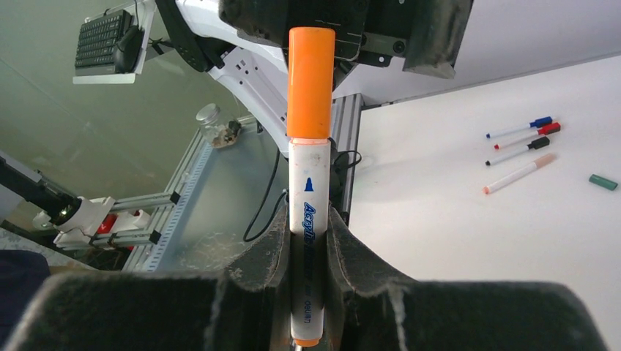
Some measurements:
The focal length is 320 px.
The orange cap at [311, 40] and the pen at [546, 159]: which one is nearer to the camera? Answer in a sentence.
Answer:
Weighing the orange cap at [311, 40] against the pen at [546, 159] for camera distance, the nearer is the orange cap.
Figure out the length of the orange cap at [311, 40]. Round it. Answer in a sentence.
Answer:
Taking its longest dimension, the orange cap at [311, 40] measures about 0.03 metres.
